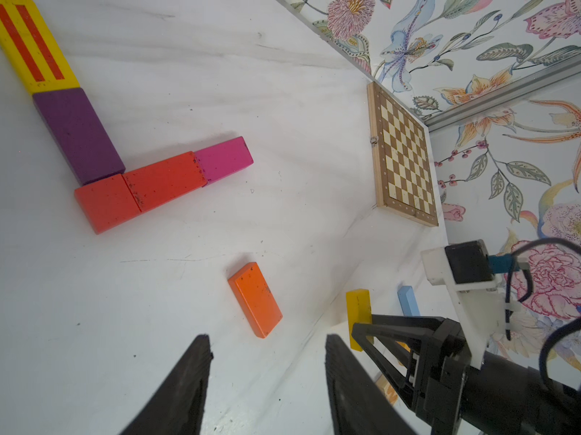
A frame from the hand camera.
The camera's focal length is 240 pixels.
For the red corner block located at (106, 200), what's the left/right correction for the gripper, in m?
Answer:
0.111 metres left
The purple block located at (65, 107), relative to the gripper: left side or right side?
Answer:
left
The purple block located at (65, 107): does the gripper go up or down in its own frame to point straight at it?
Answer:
up
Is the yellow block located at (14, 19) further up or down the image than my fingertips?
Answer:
up
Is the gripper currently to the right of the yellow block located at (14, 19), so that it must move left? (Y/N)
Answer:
Y
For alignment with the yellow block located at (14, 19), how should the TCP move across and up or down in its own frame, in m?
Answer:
0.161 metres left; 0.121 metres up
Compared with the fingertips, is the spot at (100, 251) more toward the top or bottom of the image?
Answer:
top
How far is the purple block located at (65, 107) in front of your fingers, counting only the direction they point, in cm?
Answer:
approximately 11.2 centimetres
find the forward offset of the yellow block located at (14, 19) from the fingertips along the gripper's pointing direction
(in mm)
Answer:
approximately 127 millimetres
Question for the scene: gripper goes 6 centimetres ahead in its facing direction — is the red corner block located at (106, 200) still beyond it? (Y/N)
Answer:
Y
